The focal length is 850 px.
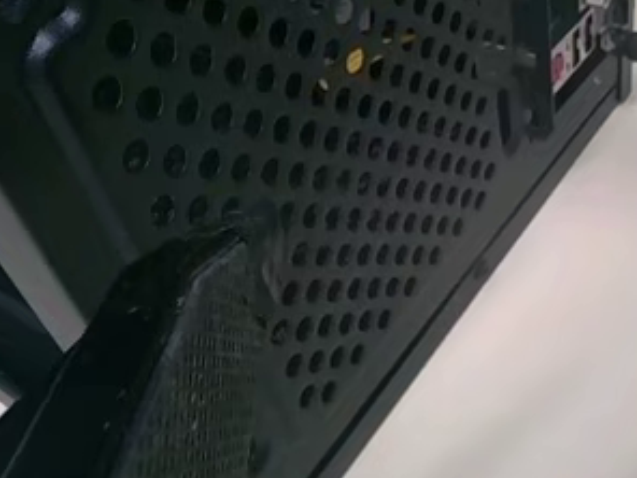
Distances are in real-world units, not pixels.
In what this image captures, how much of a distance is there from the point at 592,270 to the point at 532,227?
23mm

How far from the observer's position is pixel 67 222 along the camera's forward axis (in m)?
0.121

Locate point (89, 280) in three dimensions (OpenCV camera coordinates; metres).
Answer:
(-0.032, 0.006, 0.128)

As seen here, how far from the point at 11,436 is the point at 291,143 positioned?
0.289ft

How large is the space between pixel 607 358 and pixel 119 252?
0.132 meters

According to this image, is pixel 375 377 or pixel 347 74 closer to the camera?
pixel 347 74

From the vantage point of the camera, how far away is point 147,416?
0.226 ft

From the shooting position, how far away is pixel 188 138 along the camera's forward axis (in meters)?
0.131

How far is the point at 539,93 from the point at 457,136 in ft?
0.128

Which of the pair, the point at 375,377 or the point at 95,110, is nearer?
the point at 95,110

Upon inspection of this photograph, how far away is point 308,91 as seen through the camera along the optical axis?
14.8cm

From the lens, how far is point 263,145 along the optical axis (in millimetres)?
144

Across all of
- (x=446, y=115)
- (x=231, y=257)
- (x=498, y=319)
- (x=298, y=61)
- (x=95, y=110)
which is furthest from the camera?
(x=498, y=319)

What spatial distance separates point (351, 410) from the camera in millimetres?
195

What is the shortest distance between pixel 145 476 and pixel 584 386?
0.159m

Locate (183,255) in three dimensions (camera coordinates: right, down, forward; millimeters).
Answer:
(-14, 2, 92)

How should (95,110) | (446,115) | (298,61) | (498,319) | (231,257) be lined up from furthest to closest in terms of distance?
(498,319)
(446,115)
(298,61)
(95,110)
(231,257)

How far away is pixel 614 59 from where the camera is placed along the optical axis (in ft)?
0.847

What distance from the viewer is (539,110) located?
0.226 metres

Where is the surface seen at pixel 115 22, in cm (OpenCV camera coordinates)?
(-2.6, -2.8, 11.5)

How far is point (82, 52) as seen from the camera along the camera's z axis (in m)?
0.113

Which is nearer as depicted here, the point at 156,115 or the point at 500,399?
the point at 156,115

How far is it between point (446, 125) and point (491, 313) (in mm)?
61
